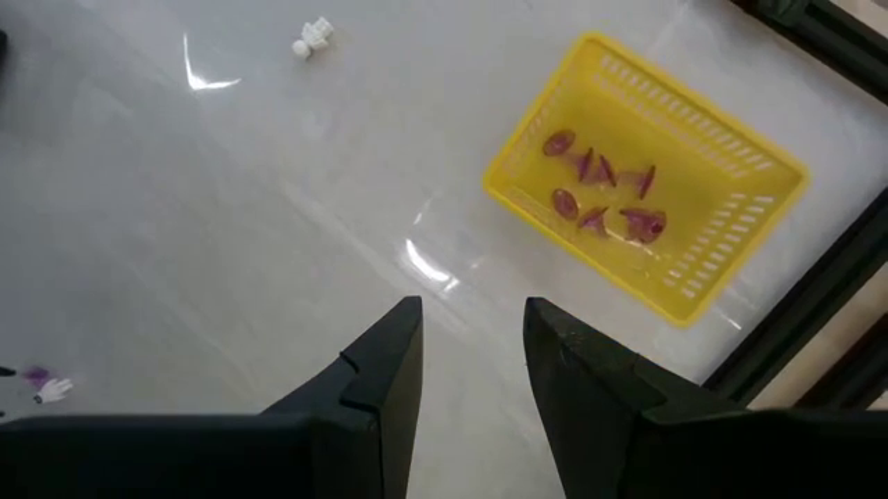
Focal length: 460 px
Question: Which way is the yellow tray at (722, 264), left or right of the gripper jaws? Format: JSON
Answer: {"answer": "right"}

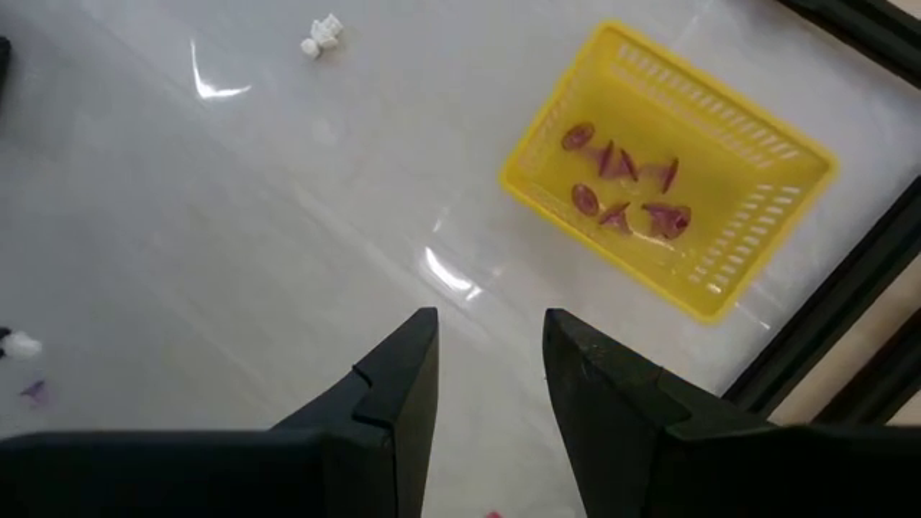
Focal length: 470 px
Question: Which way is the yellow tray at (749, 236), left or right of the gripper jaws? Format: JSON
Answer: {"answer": "right"}

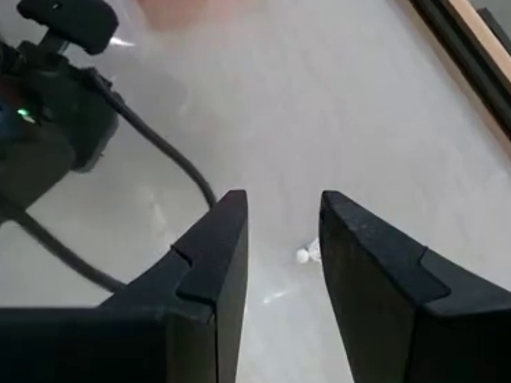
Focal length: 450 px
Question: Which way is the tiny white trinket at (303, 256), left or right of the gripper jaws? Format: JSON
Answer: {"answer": "right"}

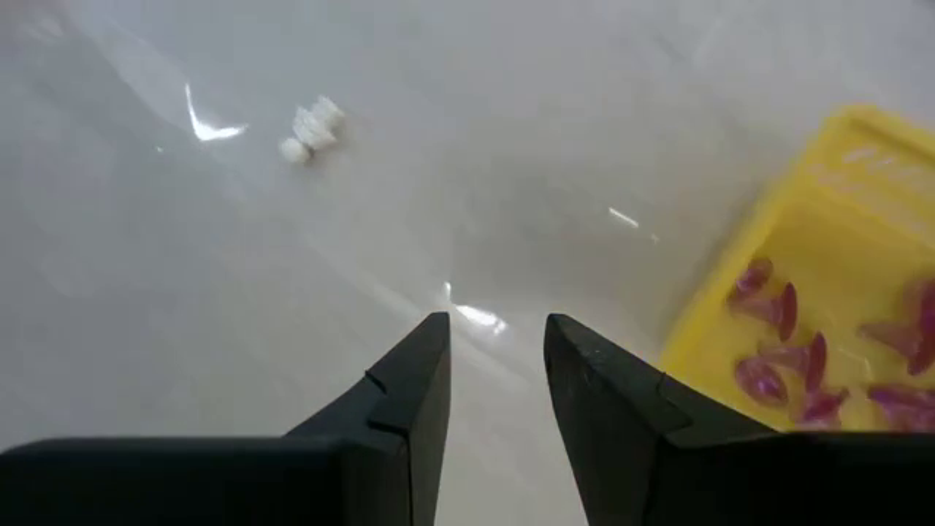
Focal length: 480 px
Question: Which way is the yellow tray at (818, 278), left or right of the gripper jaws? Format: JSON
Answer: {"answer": "right"}

